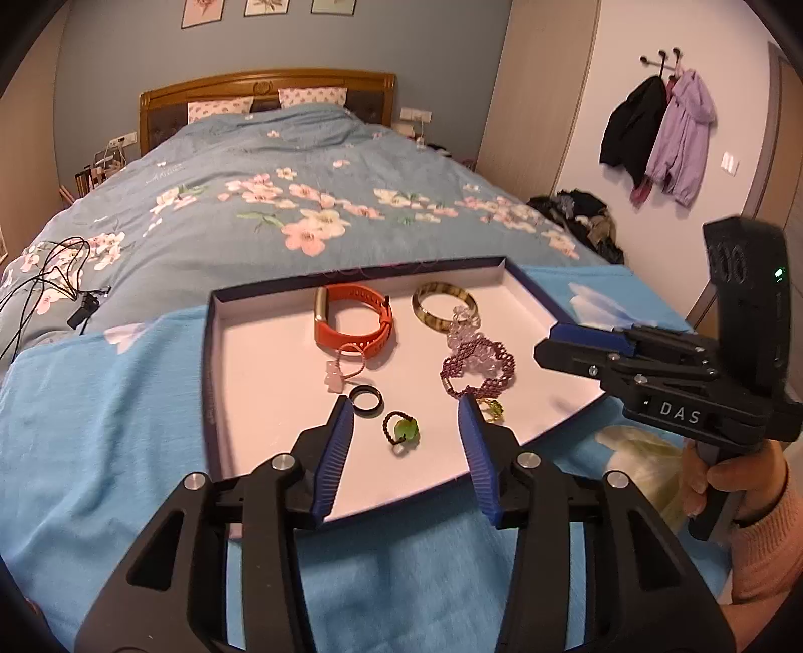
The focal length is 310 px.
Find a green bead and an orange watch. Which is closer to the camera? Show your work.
Green bead: at (405, 429), depth ≈ 17.8 cm
Orange watch: at (372, 343), depth ≈ 21.4 cm
Depths: 17.8 < 21.4
Closer to the camera: green bead
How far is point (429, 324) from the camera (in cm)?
26.1
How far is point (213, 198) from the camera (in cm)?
48.4
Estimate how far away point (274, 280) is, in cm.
23.3
